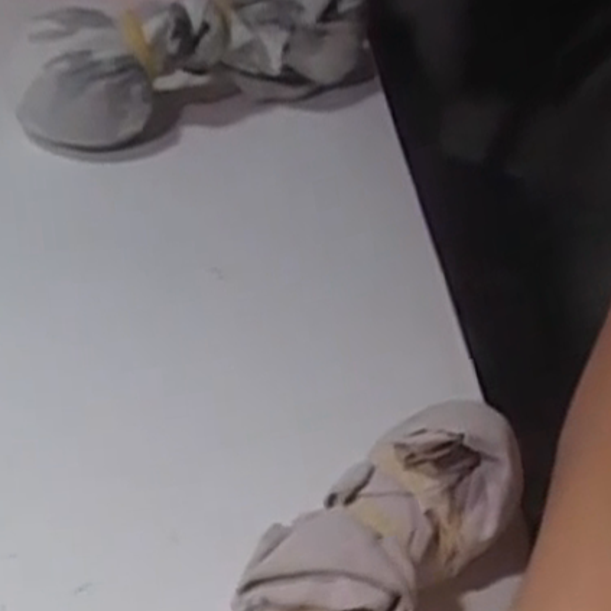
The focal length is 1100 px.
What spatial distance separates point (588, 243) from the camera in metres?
1.082

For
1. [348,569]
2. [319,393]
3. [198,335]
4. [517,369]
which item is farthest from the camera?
[517,369]

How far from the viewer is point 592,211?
3.521ft

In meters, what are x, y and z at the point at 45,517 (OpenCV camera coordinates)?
(-0.159, 0.129, 0.653)

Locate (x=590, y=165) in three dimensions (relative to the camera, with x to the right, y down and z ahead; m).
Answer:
(0.263, -0.128, 1.064)

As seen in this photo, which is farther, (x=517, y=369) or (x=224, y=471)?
(x=517, y=369)

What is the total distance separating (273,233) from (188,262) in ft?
0.152

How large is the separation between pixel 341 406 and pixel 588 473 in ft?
1.255

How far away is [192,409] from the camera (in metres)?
0.636

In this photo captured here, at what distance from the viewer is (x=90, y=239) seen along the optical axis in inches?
20.43

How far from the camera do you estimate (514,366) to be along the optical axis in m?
1.094

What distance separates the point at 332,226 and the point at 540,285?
0.546 metres

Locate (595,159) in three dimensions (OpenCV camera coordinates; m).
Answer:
(0.267, -0.133, 1.062)

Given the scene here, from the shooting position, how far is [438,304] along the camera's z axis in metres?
0.662

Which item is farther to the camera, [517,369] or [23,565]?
[517,369]

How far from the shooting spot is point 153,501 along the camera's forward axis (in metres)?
0.670

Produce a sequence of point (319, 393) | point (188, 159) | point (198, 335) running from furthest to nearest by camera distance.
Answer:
1. point (319, 393)
2. point (198, 335)
3. point (188, 159)

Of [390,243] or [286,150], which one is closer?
[286,150]

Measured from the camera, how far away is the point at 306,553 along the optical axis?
0.283 m

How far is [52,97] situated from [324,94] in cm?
13.4

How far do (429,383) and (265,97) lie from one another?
0.258 meters

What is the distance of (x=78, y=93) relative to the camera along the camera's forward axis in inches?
17.56

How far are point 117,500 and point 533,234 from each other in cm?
55.7
